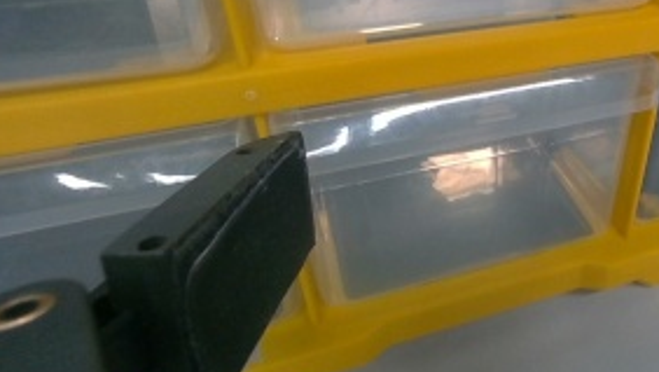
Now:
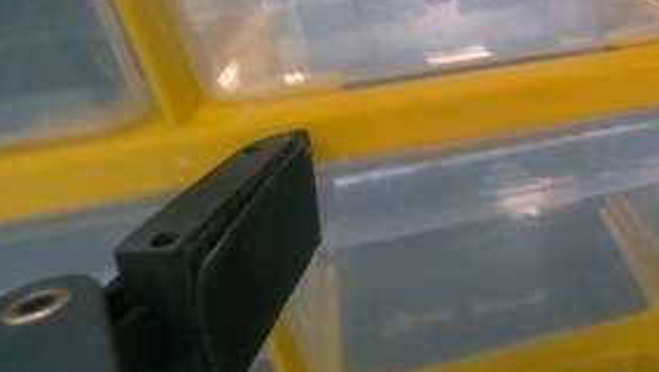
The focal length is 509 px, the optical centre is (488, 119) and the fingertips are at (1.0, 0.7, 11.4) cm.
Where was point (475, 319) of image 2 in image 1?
[451, 242]
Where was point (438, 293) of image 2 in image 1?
[421, 220]
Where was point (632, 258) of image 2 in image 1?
[579, 190]
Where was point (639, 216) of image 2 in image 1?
[583, 162]
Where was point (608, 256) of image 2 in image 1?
[560, 188]
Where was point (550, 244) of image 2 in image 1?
[510, 184]
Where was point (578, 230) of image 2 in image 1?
[533, 175]
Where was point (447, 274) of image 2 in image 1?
[429, 204]
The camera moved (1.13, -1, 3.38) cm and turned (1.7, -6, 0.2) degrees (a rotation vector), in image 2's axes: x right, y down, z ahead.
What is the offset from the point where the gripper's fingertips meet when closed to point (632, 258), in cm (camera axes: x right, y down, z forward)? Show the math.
In image 1: (579, 190)
Lens distortion: small
Corrected for the turn = (579, 190) rotated by (-1.7, 6, -0.2) degrees = (636, 207)
Parallax in y = 207 − 258 = -51 px
Pixels from centre = 207 − 119 = 88 px
Depth = (focal length × move down − pixels from centre × move ahead) ÷ parallax = (509 × (-1) − 88 × 3.38) ÷ (-51) = (-509 − 297.44) ÷ (-51) = -806.44 ÷ (-51) = 15.8 cm
Right of the camera = (x − centre x) × depth ÷ focal length = (632 − 488) × 15.8 ÷ 509 = 4.5 cm
Down from the camera = (y − centre y) × depth ÷ focal length = (258 − 119) × 15.8 ÷ 509 = 4.3 cm
From the fingertips = (right, down, depth) − fingertips = (4.5, 4.3, 15.8) − (1.0, 0.7, 11.4) = (3.5, 3.6, 4.4) cm
If I closed now, would that point be between the fingertips? no
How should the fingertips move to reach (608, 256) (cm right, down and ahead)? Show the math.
In image 1: (560, 188)
Lens distortion: small
Corrected for the turn = (560, 188) rotated by (-1.7, 6, -0.2) degrees = (616, 205)
Parallax in y = 205 − 256 = -51 px
Pixels from centre = 205 − 119 = 86 px
Depth = (focal length × move down − pixels from centre × move ahead) ÷ parallax = (509 × (-1) − 86 × 3.38) ÷ (-51) = (-509 − 290.68) ÷ (-51) = -799.68 ÷ (-51) = 15.7 cm
Right of the camera = (x − centre x) × depth ÷ focal length = (608 − 488) × 15.7 ÷ 509 = 3.7 cm
Down from the camera = (y − centre y) × depth ÷ focal length = (256 − 119) × 15.7 ÷ 509 = 4.2 cm
From the fingertips = (right, down, depth) − fingertips = (3.7, 4.2, 15.7) − (1.0, 0.7, 11.4) = (2.7, 3.5, 4.3) cm
If I closed now, would that point be between the fingertips? no
